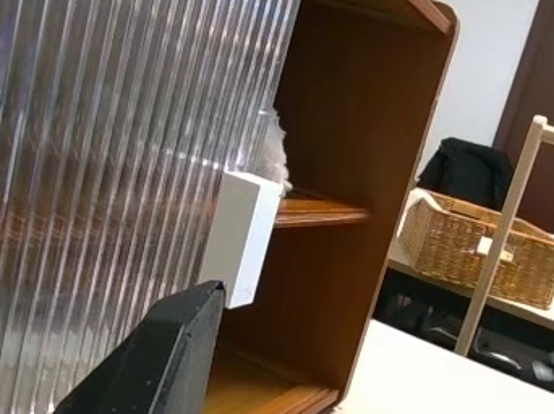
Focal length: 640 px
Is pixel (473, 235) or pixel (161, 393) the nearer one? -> pixel (161, 393)
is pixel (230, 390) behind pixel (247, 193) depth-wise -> yes
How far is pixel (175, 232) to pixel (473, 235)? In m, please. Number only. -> 0.95
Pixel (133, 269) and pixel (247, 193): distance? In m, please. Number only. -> 0.06
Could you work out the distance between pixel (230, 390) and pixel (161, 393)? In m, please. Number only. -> 0.40
